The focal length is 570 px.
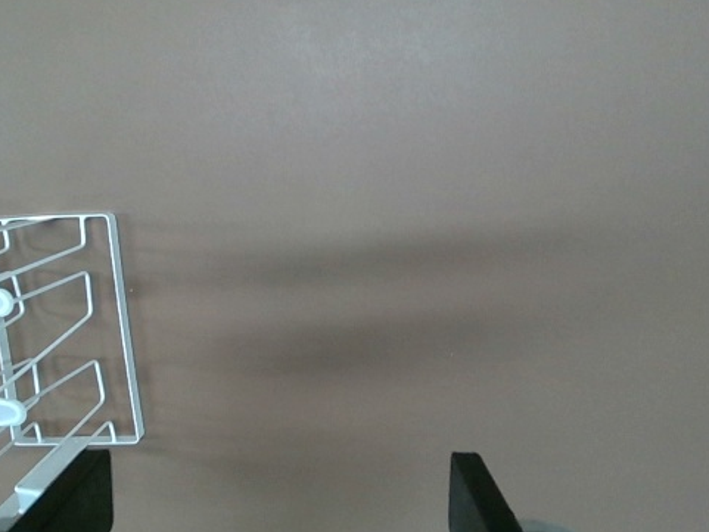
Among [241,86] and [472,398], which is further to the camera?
[472,398]

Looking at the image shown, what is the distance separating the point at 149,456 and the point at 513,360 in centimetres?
36.2

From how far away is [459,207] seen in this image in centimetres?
49.2

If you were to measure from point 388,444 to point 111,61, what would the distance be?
426 millimetres

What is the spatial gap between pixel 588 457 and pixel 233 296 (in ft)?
1.18

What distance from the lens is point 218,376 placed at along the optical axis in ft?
1.76

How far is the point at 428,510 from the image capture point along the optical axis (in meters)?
0.56

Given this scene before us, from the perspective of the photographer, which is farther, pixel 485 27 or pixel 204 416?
pixel 204 416

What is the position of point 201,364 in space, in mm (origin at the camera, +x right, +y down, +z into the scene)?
(-145, 93, 533)

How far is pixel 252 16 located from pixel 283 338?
28.0 centimetres

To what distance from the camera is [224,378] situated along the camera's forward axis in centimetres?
53.6

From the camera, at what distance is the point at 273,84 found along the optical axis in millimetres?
471

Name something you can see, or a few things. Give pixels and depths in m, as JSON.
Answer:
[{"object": "rack", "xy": [65, 327], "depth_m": 0.529}]

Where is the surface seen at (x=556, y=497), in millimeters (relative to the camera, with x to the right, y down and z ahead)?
(189, 217, 554)

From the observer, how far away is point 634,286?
50.4 centimetres

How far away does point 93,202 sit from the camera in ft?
1.64

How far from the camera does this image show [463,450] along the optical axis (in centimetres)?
54.6
